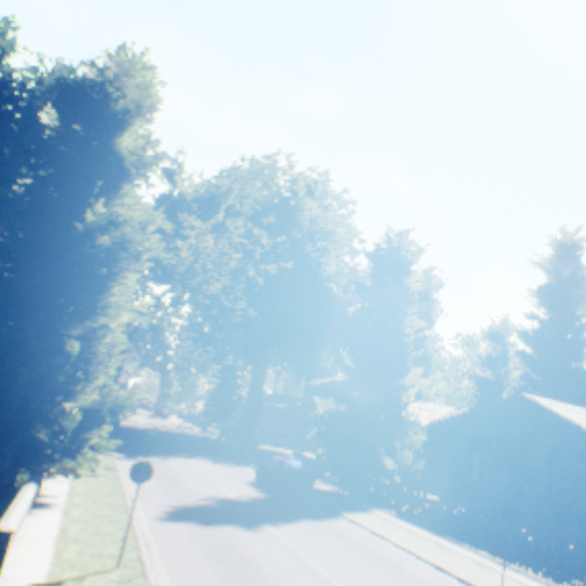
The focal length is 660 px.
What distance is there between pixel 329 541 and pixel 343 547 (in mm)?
910

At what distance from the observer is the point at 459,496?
3416 centimetres

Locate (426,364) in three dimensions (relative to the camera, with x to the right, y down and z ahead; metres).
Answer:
(14.07, 7.22, 66.70)

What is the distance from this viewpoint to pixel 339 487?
1615 inches

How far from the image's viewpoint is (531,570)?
21776mm

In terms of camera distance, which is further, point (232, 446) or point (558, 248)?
point (232, 446)

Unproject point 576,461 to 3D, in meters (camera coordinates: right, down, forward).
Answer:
(13.21, 7.80, 28.99)

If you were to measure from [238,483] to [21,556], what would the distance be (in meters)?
20.9

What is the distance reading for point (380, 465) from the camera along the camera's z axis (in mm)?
37548

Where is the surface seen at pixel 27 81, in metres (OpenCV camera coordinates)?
(-18.19, -15.42, 51.82)

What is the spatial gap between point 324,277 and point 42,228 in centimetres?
4791

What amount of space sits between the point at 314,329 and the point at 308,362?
12.7 ft

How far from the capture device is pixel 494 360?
68996 mm

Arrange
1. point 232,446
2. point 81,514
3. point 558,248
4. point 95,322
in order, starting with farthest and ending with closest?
point 232,446
point 558,248
point 95,322
point 81,514

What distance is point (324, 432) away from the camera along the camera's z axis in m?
38.5

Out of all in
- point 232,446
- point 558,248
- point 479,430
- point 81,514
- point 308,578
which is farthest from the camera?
point 232,446

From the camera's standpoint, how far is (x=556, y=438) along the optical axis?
3015 centimetres

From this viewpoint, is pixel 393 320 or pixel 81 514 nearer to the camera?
pixel 81 514

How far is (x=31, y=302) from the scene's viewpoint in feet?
81.6

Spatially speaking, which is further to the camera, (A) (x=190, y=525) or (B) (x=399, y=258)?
(B) (x=399, y=258)

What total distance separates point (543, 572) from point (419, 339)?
46787mm

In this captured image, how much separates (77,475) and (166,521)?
4.41 m

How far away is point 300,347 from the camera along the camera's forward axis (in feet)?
242
